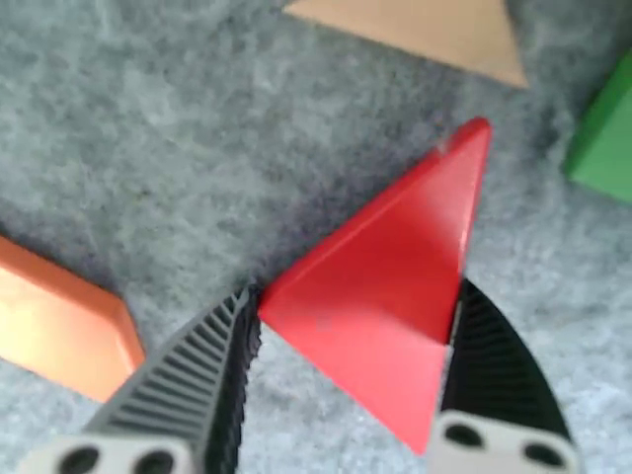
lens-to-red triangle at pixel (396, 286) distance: 0.112 m.
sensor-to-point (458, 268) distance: 0.109 m.
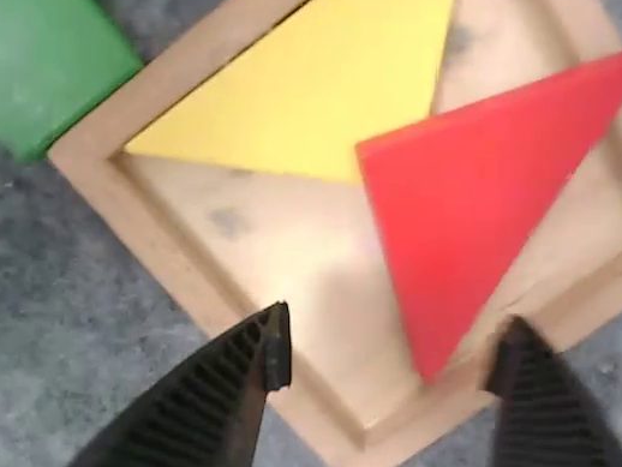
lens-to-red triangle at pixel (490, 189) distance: 0.131 m.
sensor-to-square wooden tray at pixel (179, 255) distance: 0.135 m.
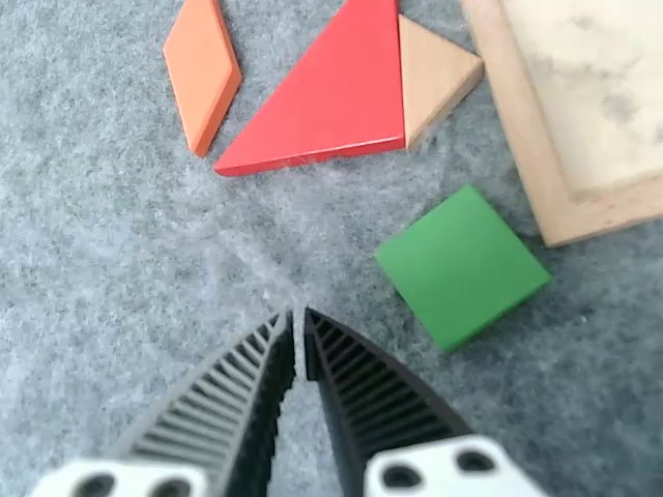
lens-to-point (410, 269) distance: 0.130 m.
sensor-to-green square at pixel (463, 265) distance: 0.126 m.
